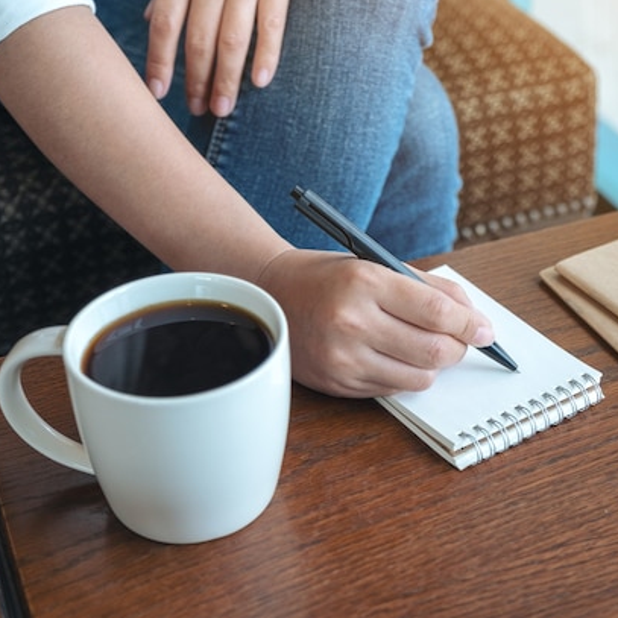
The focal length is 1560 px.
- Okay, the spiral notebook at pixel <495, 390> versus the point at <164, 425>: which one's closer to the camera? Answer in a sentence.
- The closer one is the point at <164, 425>.
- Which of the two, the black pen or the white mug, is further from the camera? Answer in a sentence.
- The black pen is the more distant one.
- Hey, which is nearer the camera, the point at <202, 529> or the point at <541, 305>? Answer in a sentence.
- It's the point at <202, 529>.
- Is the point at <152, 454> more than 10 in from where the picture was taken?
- Yes.
